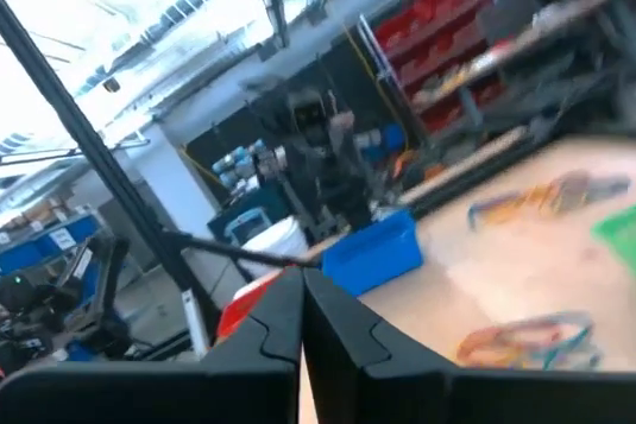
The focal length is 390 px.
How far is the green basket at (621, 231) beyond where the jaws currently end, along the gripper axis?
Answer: 200 millimetres
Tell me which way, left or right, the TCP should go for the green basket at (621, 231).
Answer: right
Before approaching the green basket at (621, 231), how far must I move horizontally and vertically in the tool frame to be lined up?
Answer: 284 millimetres right and 69 millimetres down
